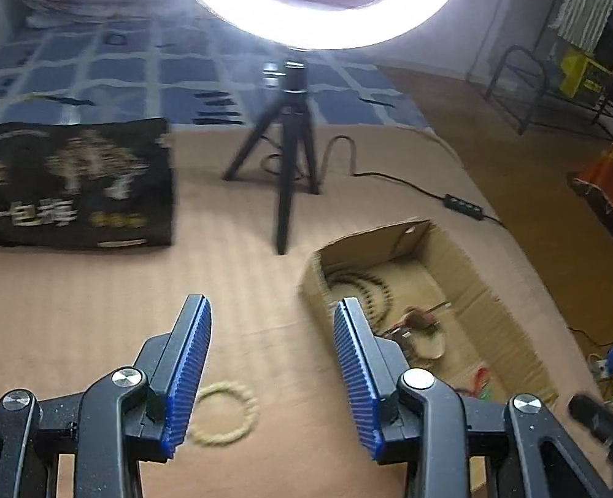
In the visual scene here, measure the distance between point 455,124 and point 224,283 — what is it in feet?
4.74

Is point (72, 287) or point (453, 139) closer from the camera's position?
point (72, 287)

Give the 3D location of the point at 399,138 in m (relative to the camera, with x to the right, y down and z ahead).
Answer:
(0.170, -0.194, 0.645)

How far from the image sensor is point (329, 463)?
0.942ft

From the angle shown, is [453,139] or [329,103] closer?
[329,103]

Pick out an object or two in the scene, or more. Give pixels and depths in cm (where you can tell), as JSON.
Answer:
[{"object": "cardboard box", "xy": [472, 278], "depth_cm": 38.6}, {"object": "cream bead bracelet", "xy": [252, 413]}]

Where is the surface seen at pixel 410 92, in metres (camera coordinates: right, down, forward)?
(0.500, -0.714, 1.608)

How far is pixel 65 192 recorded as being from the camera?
31.1 cm

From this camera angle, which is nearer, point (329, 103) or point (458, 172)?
point (458, 172)

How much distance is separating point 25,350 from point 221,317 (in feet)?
0.65

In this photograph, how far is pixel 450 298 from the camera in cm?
41.5

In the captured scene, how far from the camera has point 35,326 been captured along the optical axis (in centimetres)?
28.8

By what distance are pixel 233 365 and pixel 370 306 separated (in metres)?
0.15

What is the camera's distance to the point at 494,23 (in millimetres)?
1668

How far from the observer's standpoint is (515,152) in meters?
1.48

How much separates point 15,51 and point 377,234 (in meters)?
0.95

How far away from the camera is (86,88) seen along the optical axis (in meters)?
0.56

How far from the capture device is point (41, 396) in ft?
0.83
